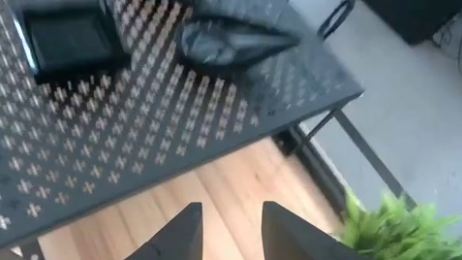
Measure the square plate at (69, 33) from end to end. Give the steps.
True size ≈ 6.2 cm
Endpoints: (23, 47), (117, 29)
Size in pixels = √((117 − 23)² + (47 − 29)²) = 96 px
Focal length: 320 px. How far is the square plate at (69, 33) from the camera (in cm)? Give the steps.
Depth = focal length × true size ÷ size in pixels = 320 × 6.2 ÷ 96 = 20.7 cm
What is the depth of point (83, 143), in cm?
20.3
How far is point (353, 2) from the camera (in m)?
1.66
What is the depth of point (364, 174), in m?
1.48
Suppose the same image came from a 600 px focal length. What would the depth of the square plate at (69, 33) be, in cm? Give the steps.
Depth = focal length × true size ÷ size in pixels = 600 × 6.2 ÷ 96 = 38.8 cm
